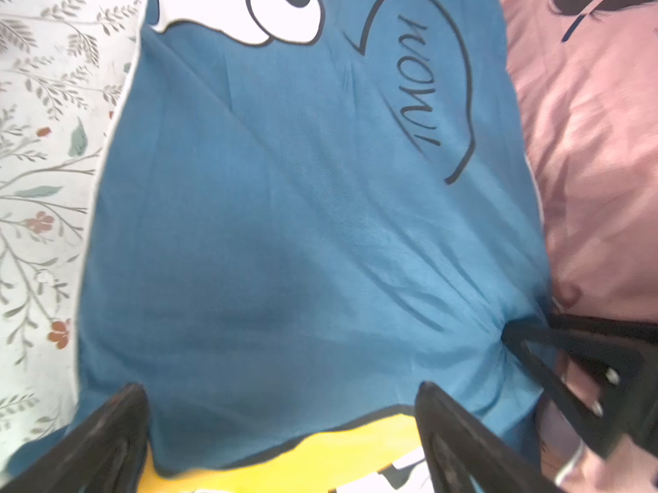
If we only count the gripper's forward direction, how far is the pink fabric near (617, 90) from the fingertips? Answer in centimeters. Answer: 19.8
Could you tell me the side and height adjustment to line the gripper up with the pink fabric near (617, 90)? Answer in centimeters. Use signs: + is right and down. Answer: 26.9, -8.2
